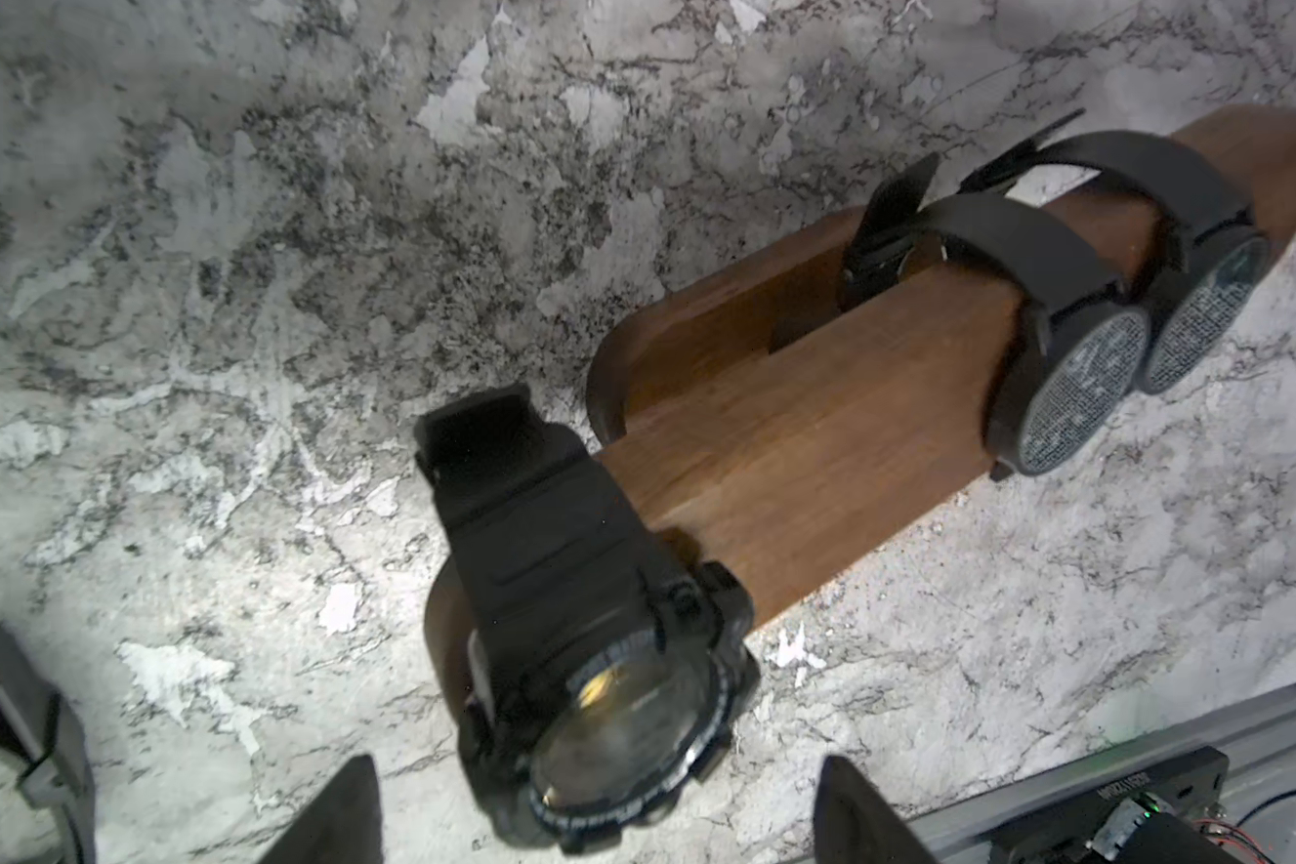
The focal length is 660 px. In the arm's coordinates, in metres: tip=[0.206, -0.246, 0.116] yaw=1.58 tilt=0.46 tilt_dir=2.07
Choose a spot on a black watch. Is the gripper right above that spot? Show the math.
Black watch: pixel (613, 671)
Going straight down, the gripper lands at: (578, 775)
Gap right in the image ≈ 0.005 m
Gap up in the image ≈ 0.016 m
Image right, in the arm's axes = (cos(yaw), sin(yaw)) = (cos(1.58), sin(1.58)) = (-0.009, 1.000)
Image up, in the arm's axes = (-sin(yaw), cos(yaw)) = (-1.000, -0.009)
Move = gap right × image right + gap up × image up = 0.005 × (-0.009, 1.000) + 0.016 × (-1.000, -0.009) = (-0.016, 0.005) m
New position = tip + move = (0.206, -0.246) + (-0.016, 0.005) = (0.190, -0.241) m
Distance to move = √((-0.016)² + 0.005²) = 0.017 m
Lined up (within 0.02 m)? 0.017 < 0.02, so yes
